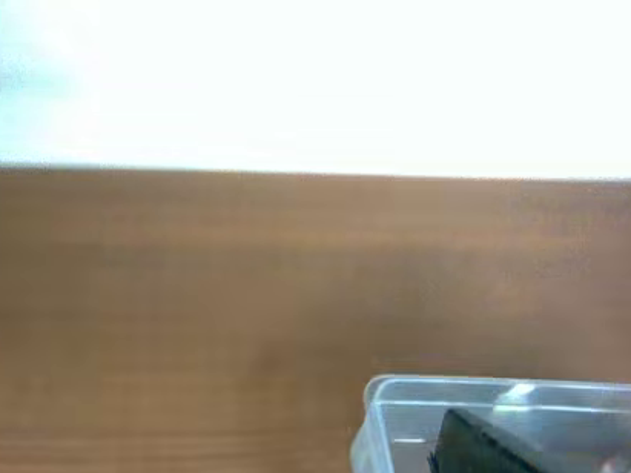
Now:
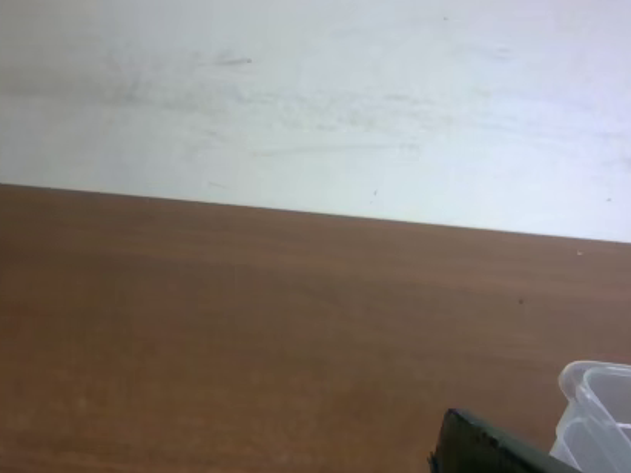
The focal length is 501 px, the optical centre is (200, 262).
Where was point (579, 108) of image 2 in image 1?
[471, 77]
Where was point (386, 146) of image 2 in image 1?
[304, 116]
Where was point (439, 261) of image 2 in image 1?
[345, 222]
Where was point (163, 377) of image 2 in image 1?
[123, 371]
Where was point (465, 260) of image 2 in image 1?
[368, 217]
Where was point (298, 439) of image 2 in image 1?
[219, 413]
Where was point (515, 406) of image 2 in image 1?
[374, 366]
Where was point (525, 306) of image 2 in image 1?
[405, 265]
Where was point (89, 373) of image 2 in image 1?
[69, 375]
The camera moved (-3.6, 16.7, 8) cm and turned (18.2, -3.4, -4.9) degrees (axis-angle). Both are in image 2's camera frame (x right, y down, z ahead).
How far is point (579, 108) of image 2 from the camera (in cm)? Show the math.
Match in image 1: (471, 77)
Lens distortion: small
Without the rotation = (471, 77) rotated by (-18.2, 3.4, 4.9) degrees = (502, 265)
Shift in y = 265 - 108 = 157 px
Pixels from centre = 265 - 262 = 3 px
Depth = (focal length * move down - pixels from centre * move ahead) / shift = (501 * 16.7 - 3 * 8) / 157 = (8366.7 - 24) / 157 = 8342.7 / 157 = 53.1 cm
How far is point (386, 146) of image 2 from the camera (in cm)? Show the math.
Match in image 1: (304, 116)
Lens distortion: small
Without the rotation = (304, 116) rotated by (-18.2, 3.4, 4.9) degrees = (336, 288)
Shift in y = 288 - 146 = 142 px
Pixels from centre = 288 - 262 = 26 px
Depth = (focal length * move down - pixels from centre * move ahead) / shift = (501 * 16.7 - 26 * 8) / 142 = (8366.7 - 208) / 142 = 8158.7 / 142 = 57.5 cm
